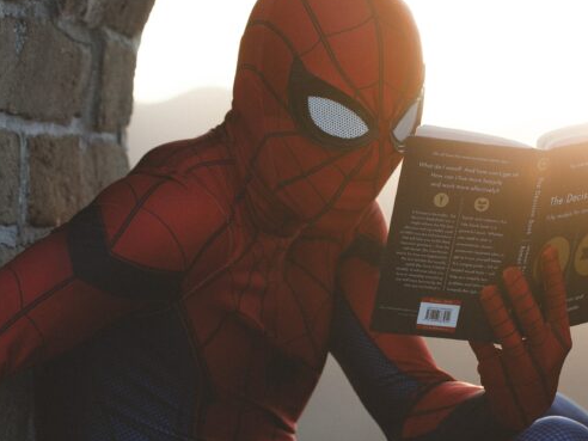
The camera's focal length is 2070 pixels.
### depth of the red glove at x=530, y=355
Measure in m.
1.86 m.

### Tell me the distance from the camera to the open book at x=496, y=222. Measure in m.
1.83 m.

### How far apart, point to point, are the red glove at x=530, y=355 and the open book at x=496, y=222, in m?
0.12 m.

